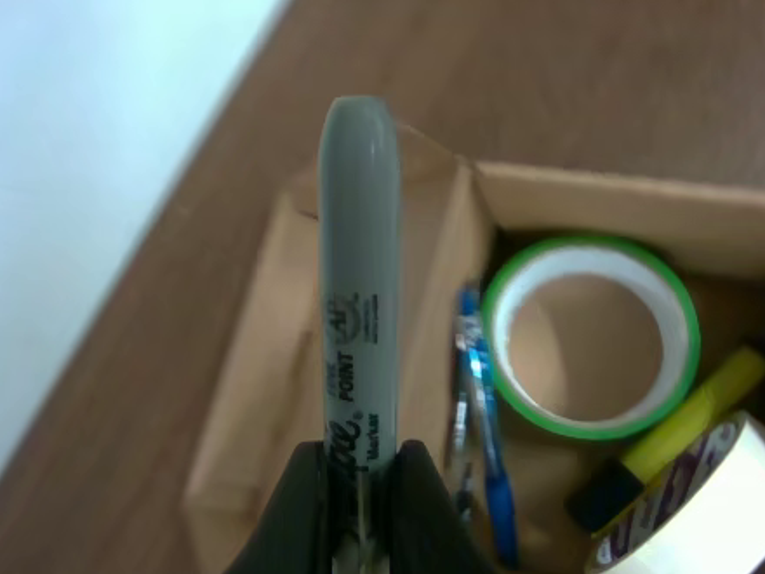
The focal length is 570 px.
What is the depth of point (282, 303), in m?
0.355
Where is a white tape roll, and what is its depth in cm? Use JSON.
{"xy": [706, 524], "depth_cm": 18.3}
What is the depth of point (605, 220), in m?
0.239
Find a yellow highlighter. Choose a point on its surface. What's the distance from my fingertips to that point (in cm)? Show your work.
Where the fingertips would meet: at (364, 472), depth ≈ 9.5 cm
Yellow highlighter: at (618, 482), depth ≈ 24.9 cm
Ahead = object depth - fingertip depth = 24.9 - 9.5 = 15.4 cm
Right of the fingertips ≈ 11.1 cm
Down from the fingertips ≈ 5.9 cm
Straight-line distance = sqrt(ahead^2 + right^2 + down^2) = sqrt(15.4^2 + 11.1^2 + 5.9^2) = 19.9 cm
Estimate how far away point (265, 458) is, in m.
0.333
